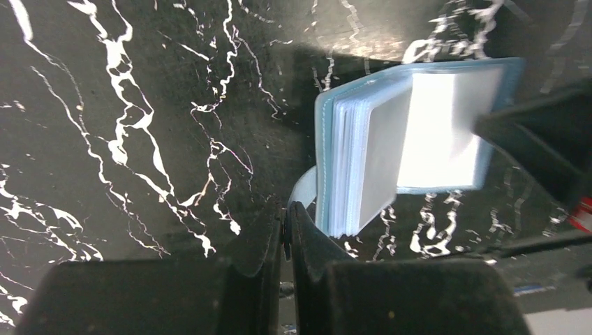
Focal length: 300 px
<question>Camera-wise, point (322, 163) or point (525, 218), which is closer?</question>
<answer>Out of point (322, 163) and point (525, 218), closest to the camera is point (322, 163).</answer>
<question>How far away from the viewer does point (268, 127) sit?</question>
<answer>The estimated depth of point (268, 127) from the camera is 21.5 centimetres.</answer>
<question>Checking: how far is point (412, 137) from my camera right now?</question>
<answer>Point (412, 137) is at a depth of 21.7 centimetres.</answer>
